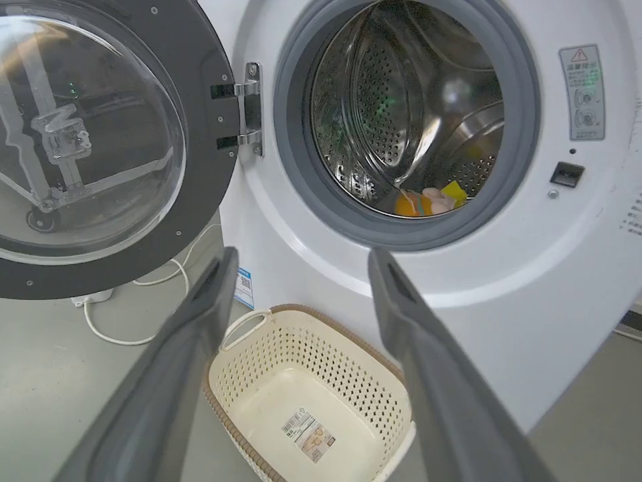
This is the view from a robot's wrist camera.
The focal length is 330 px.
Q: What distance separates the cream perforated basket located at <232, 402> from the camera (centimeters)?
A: 57.9 cm, roughly.
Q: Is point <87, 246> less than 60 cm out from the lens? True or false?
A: true
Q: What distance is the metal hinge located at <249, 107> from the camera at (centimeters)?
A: Approximately 49.7 cm.
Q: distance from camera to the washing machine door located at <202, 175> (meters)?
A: The depth is 0.489 m.
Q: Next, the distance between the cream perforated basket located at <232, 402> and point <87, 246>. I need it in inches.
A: I'd say 14.7 in.
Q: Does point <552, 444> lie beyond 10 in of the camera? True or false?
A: true
